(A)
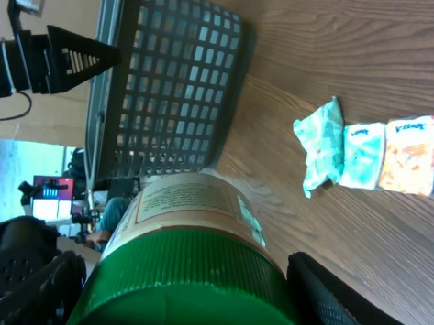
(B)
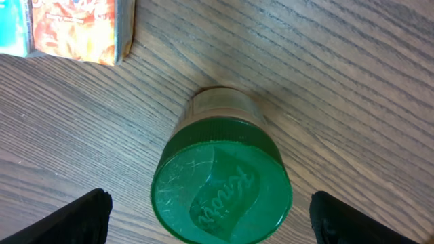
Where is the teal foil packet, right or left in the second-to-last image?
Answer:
Right
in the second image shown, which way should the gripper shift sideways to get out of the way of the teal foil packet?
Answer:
Right
